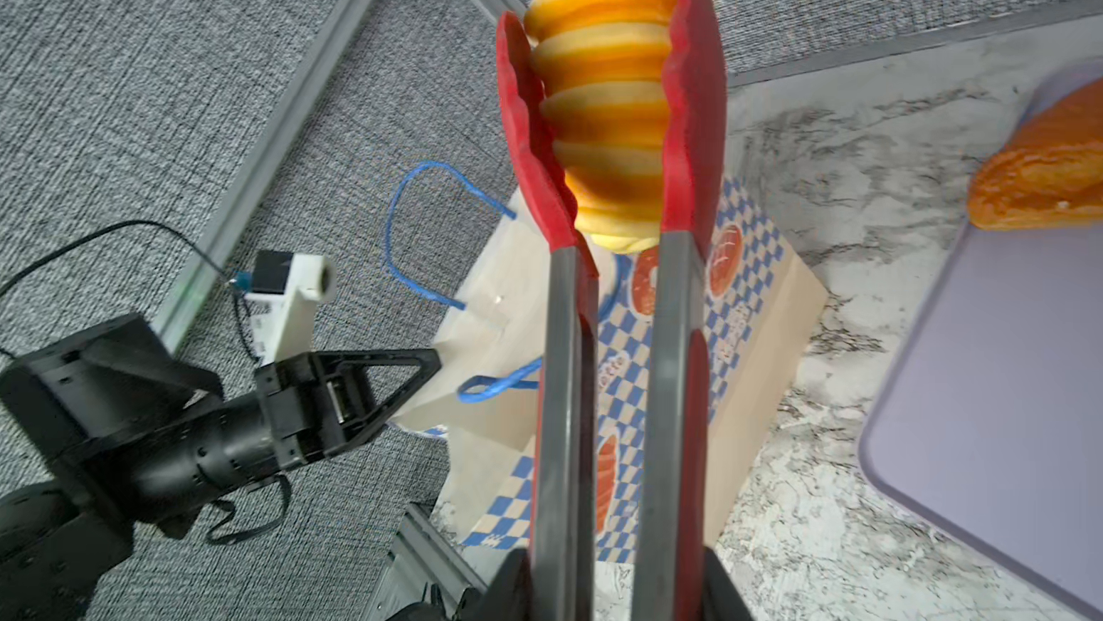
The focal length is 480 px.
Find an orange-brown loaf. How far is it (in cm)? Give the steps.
Location: (1076, 168)
Opposite edges: (1054, 104), (1073, 224)
Size in pixels = √((1073 − 1054)² + (224 − 104)²) = 121 px
Physical size ≈ 8.8 cm
Distance from the camera = focal length × physical size ÷ size in pixels = 480 × 8.8 ÷ 121 = 34.9 cm
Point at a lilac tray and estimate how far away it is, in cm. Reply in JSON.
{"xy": [1099, 376], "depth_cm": 33.0}
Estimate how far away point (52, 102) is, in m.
0.489
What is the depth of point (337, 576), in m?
0.736
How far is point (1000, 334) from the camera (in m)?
0.374
